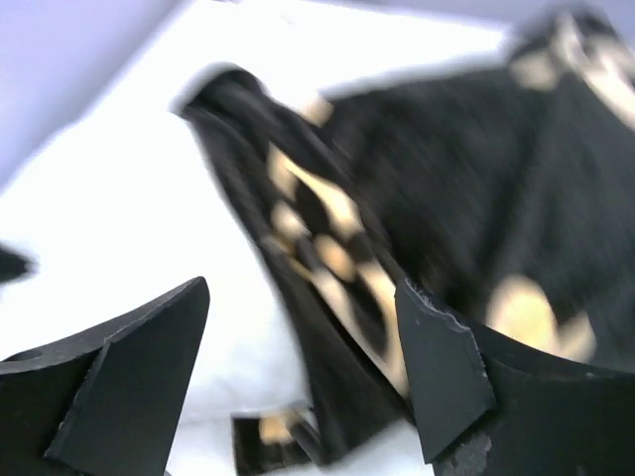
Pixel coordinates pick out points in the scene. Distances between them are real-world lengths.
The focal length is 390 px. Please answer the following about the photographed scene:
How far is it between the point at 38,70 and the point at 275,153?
2.075ft

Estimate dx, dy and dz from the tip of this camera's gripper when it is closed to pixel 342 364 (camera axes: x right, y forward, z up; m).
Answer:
(0.022, 0.088, -0.057)

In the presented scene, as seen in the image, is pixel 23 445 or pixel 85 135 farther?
pixel 85 135

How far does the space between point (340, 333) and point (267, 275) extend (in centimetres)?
6.1

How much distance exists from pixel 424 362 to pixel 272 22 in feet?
2.323

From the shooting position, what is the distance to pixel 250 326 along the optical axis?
0.825 ft

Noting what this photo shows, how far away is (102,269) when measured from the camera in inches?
11.83

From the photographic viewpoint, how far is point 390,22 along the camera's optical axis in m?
0.592

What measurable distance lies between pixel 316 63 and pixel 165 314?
22.63 inches

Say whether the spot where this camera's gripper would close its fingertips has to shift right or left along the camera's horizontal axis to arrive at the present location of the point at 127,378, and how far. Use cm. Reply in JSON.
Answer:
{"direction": "left", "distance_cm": 3.7}

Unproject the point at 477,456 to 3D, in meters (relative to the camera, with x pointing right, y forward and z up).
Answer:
(0.032, 0.078, -0.043)

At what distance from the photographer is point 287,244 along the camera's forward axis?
262mm

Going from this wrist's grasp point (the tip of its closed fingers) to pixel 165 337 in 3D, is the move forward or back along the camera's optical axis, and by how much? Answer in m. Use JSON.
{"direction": "back", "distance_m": 0.041}

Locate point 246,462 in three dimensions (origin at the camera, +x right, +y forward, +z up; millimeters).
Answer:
(-68, 365, -207)

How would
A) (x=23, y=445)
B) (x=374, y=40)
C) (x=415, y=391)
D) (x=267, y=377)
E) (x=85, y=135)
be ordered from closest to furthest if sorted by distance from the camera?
(x=23, y=445) → (x=415, y=391) → (x=267, y=377) → (x=85, y=135) → (x=374, y=40)

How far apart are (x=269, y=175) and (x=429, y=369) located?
215mm

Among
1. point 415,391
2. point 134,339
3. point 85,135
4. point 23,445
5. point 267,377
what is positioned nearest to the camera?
point 23,445

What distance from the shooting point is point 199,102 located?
1.258ft

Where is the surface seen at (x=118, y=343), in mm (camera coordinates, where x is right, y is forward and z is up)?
(-44, 84, -22)

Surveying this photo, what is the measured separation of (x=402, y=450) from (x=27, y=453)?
352 millimetres

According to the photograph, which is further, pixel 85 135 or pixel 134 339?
pixel 85 135

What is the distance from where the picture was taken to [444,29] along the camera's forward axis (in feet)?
1.821

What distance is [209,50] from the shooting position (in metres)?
0.689

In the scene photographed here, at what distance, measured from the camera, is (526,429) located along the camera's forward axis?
61 millimetres

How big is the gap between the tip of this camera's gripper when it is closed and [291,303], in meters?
0.101

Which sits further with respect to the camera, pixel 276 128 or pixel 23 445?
pixel 276 128

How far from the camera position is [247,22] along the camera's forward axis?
69.3cm
